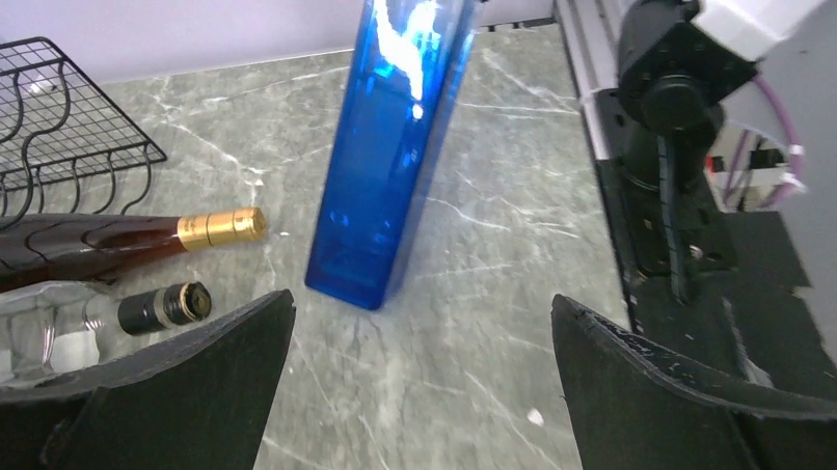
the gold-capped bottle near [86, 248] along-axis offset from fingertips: 0.144m
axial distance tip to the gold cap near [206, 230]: 0.158m
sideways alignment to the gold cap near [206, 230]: Left by 0.184m
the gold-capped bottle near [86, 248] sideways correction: Left by 0.279m
